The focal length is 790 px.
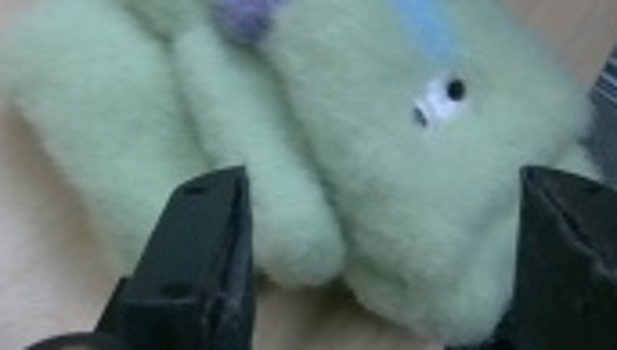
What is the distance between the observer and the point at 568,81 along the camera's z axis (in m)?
0.153

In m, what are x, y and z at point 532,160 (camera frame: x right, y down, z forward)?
(0.041, -0.003, 0.143)

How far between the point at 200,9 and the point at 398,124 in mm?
43

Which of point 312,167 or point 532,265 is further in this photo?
point 312,167

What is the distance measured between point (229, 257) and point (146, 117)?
0.214ft

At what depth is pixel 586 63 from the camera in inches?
8.81

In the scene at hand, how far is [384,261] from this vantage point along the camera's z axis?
13.7cm

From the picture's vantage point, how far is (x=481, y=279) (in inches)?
5.46

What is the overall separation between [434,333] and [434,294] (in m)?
0.011

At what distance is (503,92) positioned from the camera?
14.3cm

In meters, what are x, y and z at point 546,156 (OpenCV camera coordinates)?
(0.044, -0.003, 0.144)

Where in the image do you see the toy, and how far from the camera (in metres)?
[355,81], 0.134 metres

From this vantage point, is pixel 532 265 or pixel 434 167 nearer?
pixel 532 265

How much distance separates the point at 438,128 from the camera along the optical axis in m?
0.137

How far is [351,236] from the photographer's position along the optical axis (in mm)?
139

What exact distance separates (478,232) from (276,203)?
3.6 cm

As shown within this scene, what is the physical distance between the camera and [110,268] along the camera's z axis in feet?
0.499
